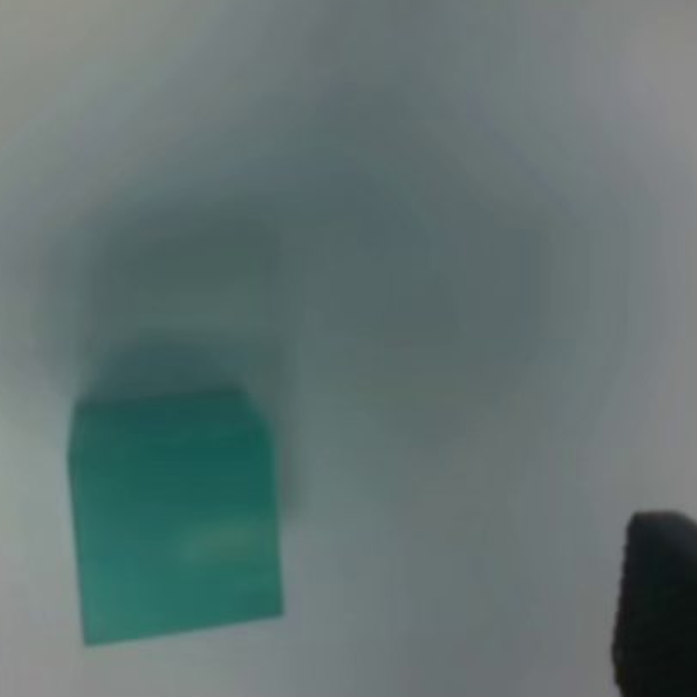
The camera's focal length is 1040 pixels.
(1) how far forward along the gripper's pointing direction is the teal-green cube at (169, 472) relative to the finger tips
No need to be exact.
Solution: 7cm
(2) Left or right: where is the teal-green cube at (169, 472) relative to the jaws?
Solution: Left
